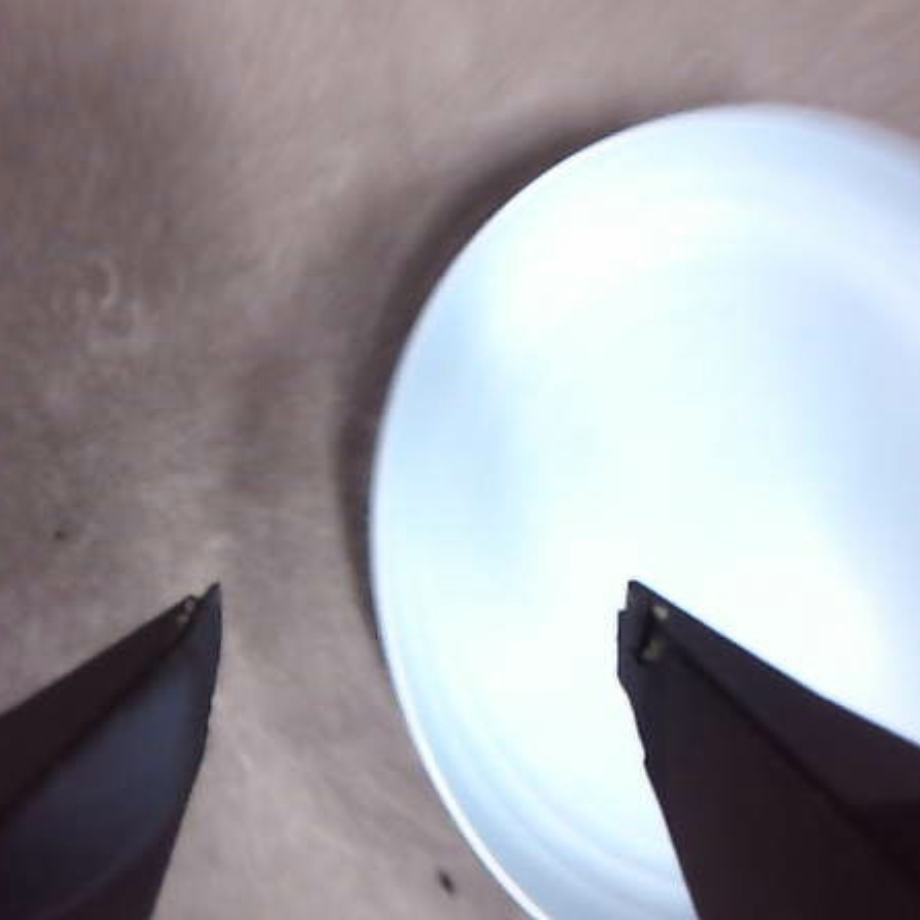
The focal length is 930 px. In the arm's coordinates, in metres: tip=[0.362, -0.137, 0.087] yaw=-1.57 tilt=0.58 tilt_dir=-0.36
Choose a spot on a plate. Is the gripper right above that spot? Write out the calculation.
Plate: at (739, 368)
Where the gripper would land: (344, 610)
Error right in the image ≈ 0.099 m
Error up in the image ≈ 0.059 m
Image right, in the arm's axes = (cos(yaw), sin(yaw)) = (cos(-1.57), sin(-1.57)) = (0.001, -1.000)
Image up, in the arm's axes = (-sin(yaw), cos(yaw)) = (1.000, 0.001)
Move = error right * image right + error up * image up = 0.099 * (0.001, -1.000) + 0.059 * (1.000, 0.001) = (0.059, -0.099) m
Goal = tip + move = (0.362, -0.137) + (0.059, -0.099) = (0.421, -0.236) m
Length of the move = sqrt(0.059^2 + (-0.099)^2) = 0.115 m
Lined up (within 0.02 m)? 0.115 >= 0.02, so no
